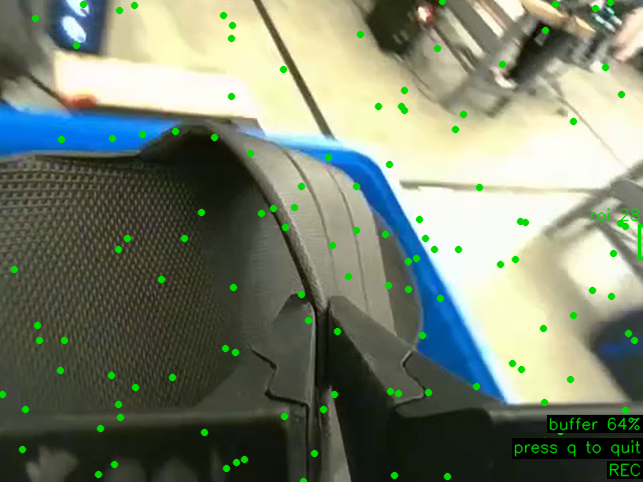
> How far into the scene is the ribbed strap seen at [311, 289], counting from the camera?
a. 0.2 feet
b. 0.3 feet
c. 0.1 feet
b
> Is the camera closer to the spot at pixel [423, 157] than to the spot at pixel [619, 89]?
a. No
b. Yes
b
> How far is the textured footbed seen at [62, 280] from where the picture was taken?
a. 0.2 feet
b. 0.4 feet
b
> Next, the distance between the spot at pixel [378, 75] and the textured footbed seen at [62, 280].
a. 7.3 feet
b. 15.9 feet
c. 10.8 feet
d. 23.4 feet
c
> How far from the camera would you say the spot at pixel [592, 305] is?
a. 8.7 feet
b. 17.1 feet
a
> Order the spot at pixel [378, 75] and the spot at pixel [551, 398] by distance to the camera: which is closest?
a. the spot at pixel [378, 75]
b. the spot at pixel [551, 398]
b
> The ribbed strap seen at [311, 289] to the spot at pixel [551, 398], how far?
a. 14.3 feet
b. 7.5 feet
b
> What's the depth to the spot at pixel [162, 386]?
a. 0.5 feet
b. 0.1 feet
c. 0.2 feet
a
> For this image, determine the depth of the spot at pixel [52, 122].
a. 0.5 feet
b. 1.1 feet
b
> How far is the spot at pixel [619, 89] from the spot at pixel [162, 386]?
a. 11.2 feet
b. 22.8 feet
b
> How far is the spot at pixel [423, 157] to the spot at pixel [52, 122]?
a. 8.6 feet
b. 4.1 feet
a
